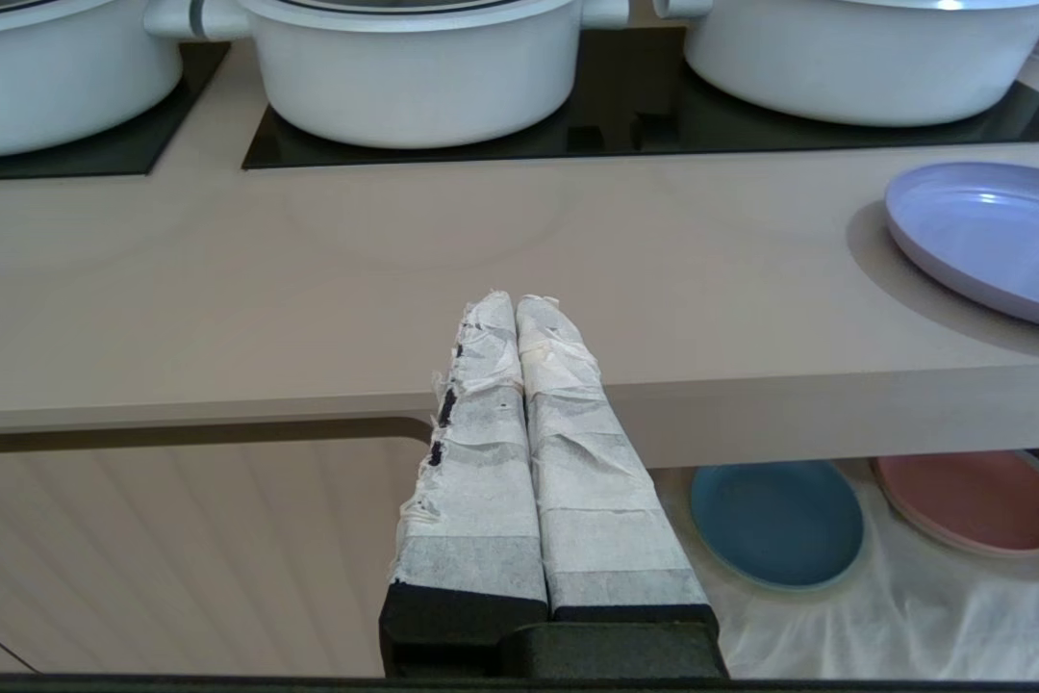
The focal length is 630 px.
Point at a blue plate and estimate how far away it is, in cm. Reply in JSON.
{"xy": [774, 511], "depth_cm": 76.0}
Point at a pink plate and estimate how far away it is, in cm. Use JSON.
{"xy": [972, 497], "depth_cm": 76.1}
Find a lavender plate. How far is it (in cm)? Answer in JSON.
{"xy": [980, 215], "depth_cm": 47.9}
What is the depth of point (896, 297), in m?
0.410
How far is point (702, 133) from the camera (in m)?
0.587
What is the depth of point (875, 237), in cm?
46.2
